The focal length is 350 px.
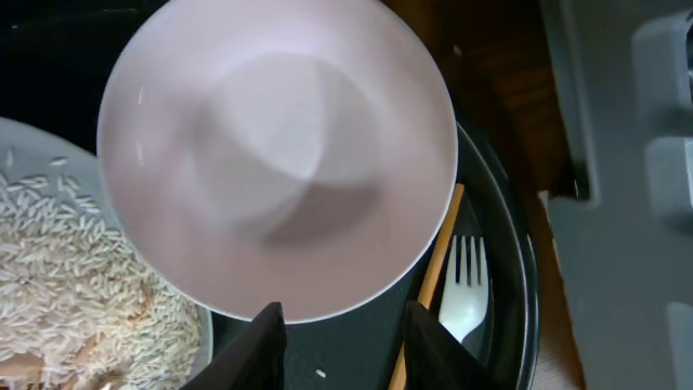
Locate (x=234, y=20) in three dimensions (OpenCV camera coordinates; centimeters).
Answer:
(-4.0, -6.2, 12.4)

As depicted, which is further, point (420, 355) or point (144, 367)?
point (144, 367)

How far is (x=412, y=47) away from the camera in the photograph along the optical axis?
11.8 cm

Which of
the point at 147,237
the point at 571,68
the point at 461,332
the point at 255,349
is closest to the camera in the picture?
the point at 255,349

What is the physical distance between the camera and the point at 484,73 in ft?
0.562

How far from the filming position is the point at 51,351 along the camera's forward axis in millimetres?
151

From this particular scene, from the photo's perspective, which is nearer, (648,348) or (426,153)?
(426,153)

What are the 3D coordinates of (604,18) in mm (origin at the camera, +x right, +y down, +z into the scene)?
(91, -62, 122)

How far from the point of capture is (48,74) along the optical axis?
14.4cm

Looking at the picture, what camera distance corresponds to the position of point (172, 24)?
10.8cm

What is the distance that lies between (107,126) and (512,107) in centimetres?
17.4

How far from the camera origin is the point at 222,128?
0.509ft

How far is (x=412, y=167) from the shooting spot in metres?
0.147

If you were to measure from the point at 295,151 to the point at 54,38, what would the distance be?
0.107m

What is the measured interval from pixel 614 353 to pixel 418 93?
0.181m

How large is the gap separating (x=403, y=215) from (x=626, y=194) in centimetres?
9.1

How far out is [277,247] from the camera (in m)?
0.162

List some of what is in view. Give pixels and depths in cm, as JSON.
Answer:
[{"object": "white bowl", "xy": [275, 163], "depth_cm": 16.3}]
